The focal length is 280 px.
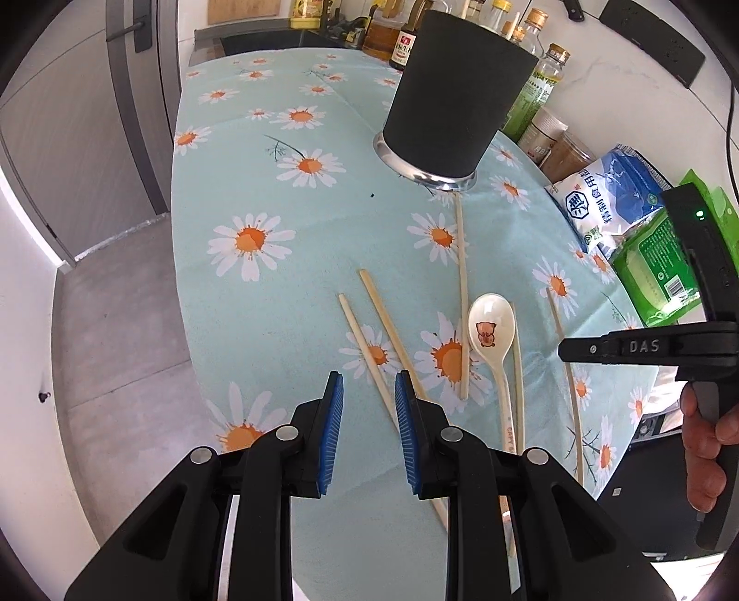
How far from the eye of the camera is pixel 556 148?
305 mm

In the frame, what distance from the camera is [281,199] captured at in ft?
0.680

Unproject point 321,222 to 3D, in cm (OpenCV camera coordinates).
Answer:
(-3.8, -6.5, 20.5)

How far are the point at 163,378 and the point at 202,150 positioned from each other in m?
1.001

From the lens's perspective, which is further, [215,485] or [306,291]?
[306,291]

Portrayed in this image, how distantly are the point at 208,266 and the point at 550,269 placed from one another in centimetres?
30.4

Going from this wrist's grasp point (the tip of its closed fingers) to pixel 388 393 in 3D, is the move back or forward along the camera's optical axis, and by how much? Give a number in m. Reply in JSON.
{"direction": "forward", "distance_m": 0.030}

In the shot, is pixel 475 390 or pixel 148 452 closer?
pixel 475 390

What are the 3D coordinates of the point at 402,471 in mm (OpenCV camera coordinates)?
(17, 91, 141)

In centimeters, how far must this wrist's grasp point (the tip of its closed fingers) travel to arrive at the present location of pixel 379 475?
5.7

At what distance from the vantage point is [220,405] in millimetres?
136

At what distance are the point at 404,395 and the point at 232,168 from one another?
23.9cm

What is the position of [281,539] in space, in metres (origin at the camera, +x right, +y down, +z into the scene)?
(-0.019, 0.049, 0.044)

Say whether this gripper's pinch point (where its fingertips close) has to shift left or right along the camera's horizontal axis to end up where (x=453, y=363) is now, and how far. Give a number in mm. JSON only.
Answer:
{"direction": "right", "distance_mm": 54}

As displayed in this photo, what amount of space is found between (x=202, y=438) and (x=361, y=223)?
100.5cm

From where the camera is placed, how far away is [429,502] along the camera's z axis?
13.6cm

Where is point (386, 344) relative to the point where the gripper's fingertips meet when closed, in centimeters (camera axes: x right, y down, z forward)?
(0.9, -1.3, 4.3)

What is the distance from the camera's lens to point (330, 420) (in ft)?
0.299

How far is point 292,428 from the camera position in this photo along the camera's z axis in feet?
0.264

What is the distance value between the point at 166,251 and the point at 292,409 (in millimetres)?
1361

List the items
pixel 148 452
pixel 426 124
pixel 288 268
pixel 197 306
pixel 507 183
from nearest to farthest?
pixel 197 306
pixel 288 268
pixel 426 124
pixel 507 183
pixel 148 452

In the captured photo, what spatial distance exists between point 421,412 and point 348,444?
0.072m

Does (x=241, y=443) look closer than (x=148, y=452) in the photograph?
Yes

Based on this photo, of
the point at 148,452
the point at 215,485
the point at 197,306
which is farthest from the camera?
the point at 148,452

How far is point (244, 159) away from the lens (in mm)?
222

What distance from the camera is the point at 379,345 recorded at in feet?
0.567

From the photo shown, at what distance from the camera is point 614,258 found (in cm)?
29.5
